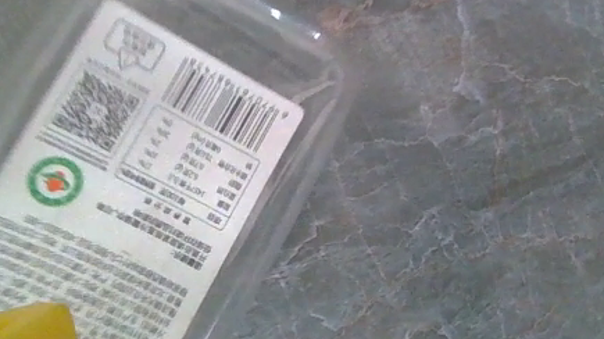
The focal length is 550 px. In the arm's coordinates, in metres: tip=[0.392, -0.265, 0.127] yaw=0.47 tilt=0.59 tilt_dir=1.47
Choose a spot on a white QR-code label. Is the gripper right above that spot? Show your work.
White QR-code label: pixel (114, 210)
Where the gripper would land: (242, 223)
Gap right in the picture ≈ -0.044 m
Gap up in the picture ≈ 0.007 m
Picture right, in the arm's axes = (cos(yaw), sin(yaw)) = (cos(0.47), sin(0.47)) = (0.892, 0.453)
Picture up, in the arm's axes = (-sin(yaw), cos(yaw)) = (-0.453, 0.892)
Move = gap right × picture right + gap up × picture up = -0.044 × (0.892, 0.453) + 0.007 × (-0.453, 0.892) = (-0.042, -0.014) m
New position = tip + move = (0.392, -0.265) + (-0.042, -0.014) = (0.350, -0.279) m
Distance to move = √((-0.042)² + (-0.014)²) = 0.044 m
Lined up (within 0.02 m)? 0.044 ≥ 0.02, so no
